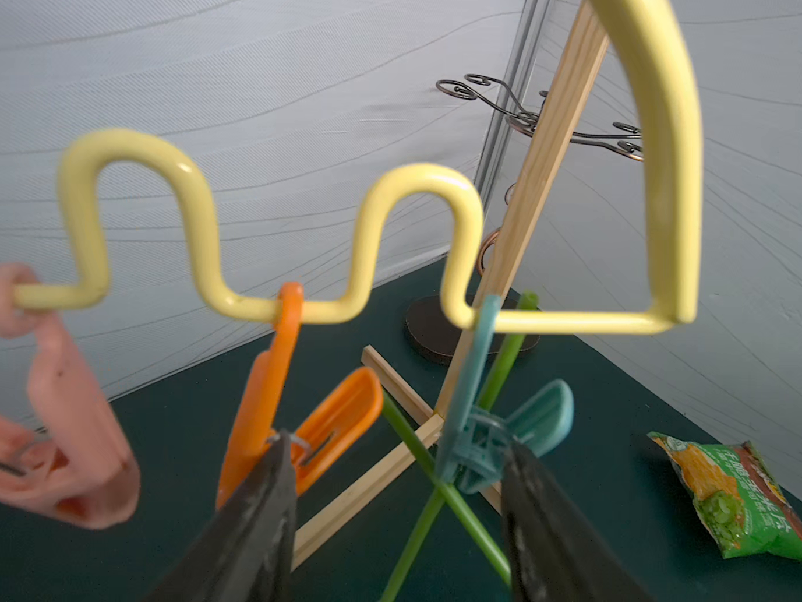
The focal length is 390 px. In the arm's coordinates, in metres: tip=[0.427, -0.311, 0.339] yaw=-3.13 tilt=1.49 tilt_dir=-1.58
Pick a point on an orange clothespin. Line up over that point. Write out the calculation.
Orange clothespin: pixel (342, 418)
Going straight down, the gripper lands: below the image
Gap right in the image ≈ -0.015 m
Gap up in the image ≈ 0.005 m
Image right, in the arm's axes = (cos(yaw), sin(yaw)) = (cos(-3.13), sin(-3.13)) = (-1.000, -0.012)
Image up, in the arm's axes = (-sin(yaw), cos(yaw)) = (0.012, -1.000)
Move = gap right * image right + gap up * image up = -0.015 * (-1.000, -0.012) + 0.005 * (0.012, -1.000) = (0.015, -0.005) m
Target = tip + move = (0.427, -0.311) + (0.015, -0.005) = (0.442, -0.316) m
Distance to move = sqrt(0.015^2 + (-0.005)^2) = 0.016 m
Lined up already (within 0.02 m)? 0.016 < 0.02, so yes
